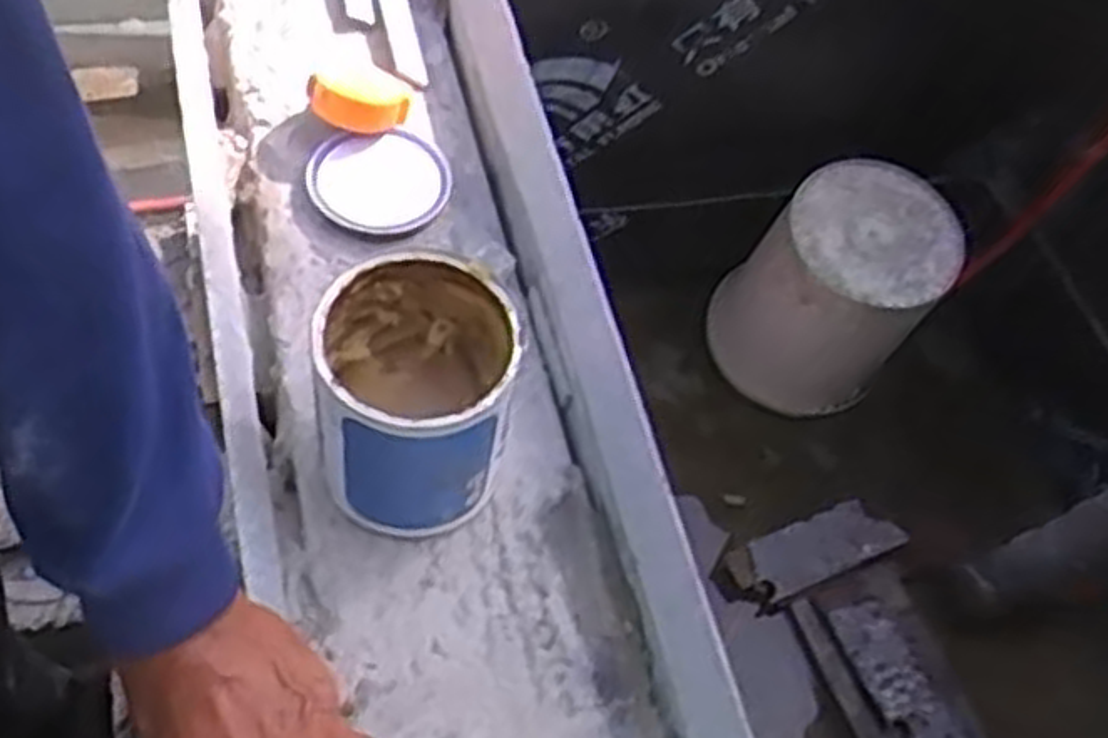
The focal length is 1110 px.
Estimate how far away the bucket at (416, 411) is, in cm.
57.5
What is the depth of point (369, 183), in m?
0.71
